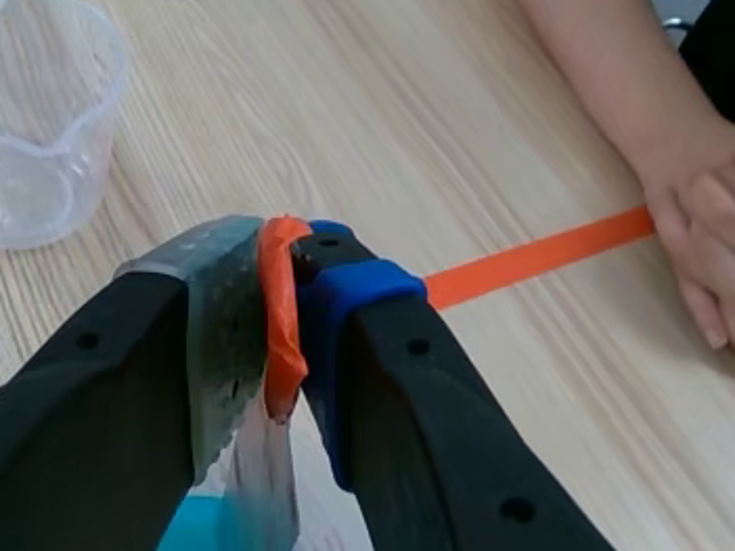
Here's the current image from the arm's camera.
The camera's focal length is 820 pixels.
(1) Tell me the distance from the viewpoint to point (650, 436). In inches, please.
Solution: 16.1 in
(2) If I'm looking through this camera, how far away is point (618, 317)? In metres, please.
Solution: 0.451 m
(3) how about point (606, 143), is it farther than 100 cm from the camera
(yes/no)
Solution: no
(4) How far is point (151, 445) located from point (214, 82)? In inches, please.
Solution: 15.5 in
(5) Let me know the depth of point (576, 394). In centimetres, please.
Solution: 41.1 cm
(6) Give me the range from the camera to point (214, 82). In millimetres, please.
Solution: 464 mm
